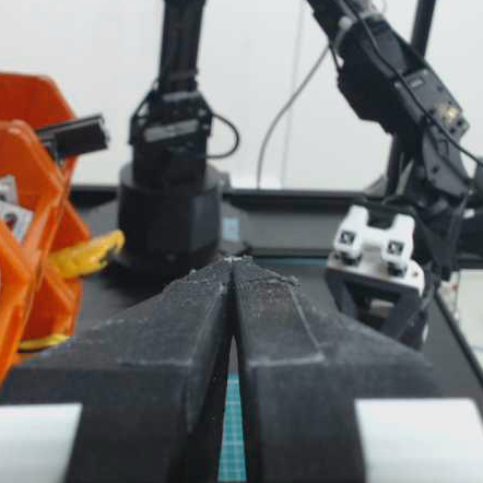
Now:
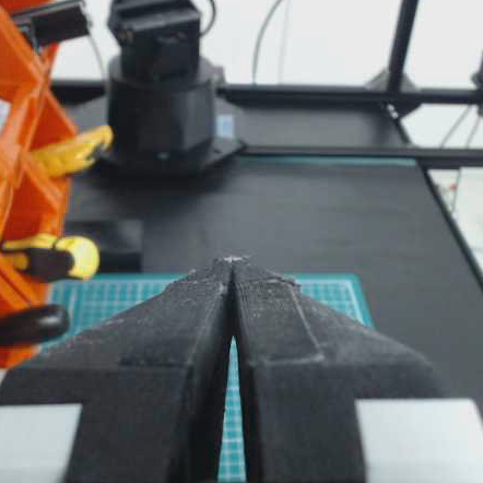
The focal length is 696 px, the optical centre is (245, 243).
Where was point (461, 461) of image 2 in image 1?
on the gripper
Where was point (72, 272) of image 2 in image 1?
hidden
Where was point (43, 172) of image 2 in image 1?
[58, 274]
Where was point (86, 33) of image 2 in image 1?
[104, 147]
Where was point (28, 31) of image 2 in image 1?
[51, 145]
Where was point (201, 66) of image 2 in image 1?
[208, 172]
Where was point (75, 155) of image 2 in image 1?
[89, 258]
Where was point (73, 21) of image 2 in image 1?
[92, 136]
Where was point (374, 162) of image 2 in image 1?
hidden
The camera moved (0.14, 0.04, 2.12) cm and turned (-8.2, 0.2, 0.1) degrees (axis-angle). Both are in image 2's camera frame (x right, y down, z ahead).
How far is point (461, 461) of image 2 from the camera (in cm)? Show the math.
In image 1: it moves with the camera, so can't triangulate
Depth by eye ~ 6.4 cm
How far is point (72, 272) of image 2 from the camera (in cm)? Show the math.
In image 1: hidden, so can't triangulate
Depth by eye ~ 39.0 cm
